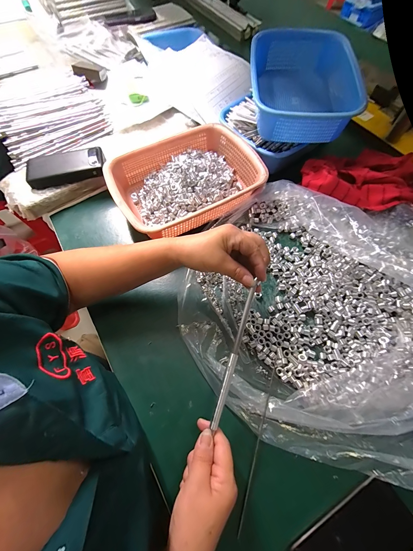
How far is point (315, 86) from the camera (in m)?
0.449
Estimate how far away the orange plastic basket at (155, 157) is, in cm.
49.0
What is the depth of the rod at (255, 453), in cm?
33.0
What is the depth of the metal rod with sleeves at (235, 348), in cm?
31.4
